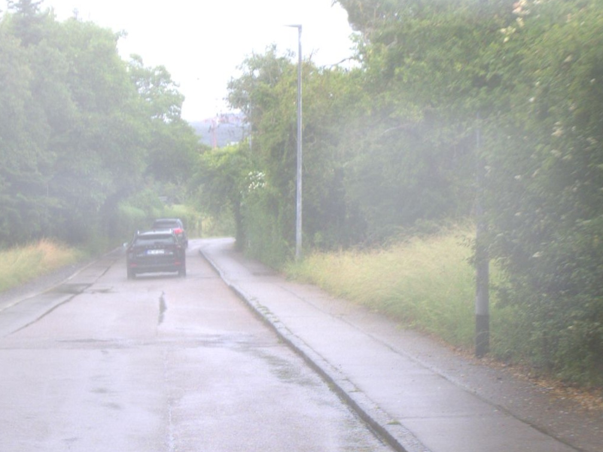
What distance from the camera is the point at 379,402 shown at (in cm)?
1675

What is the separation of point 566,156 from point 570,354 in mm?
3171

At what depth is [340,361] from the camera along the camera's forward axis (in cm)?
2131

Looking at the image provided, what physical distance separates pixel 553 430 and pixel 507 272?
7.08m

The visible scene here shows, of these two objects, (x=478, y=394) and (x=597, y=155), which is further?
(x=478, y=394)

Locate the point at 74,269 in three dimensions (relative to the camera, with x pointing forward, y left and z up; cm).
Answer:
(7273, 808, -154)

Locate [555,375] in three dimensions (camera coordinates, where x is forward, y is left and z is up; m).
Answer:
(18.29, -2.24, -1.32)

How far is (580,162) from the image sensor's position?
15002 millimetres

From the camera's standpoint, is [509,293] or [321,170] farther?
[321,170]

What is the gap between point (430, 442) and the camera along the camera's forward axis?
1363cm

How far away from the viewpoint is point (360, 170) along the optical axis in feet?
191

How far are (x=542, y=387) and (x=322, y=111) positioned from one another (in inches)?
1564

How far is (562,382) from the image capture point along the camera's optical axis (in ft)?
58.5

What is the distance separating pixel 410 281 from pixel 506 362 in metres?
6.96

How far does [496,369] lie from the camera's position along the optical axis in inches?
780

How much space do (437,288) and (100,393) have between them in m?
9.34

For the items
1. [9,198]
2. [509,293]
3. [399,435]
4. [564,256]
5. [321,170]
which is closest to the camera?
[399,435]

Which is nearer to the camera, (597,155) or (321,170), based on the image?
(597,155)

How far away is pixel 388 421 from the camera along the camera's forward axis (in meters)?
15.2

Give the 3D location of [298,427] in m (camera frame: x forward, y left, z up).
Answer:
(15.53, 0.02, -1.52)

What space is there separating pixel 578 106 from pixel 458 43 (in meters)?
3.03

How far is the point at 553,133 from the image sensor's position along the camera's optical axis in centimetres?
1457

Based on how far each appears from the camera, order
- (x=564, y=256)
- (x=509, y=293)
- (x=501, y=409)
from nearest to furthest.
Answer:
(x=501, y=409) < (x=564, y=256) < (x=509, y=293)
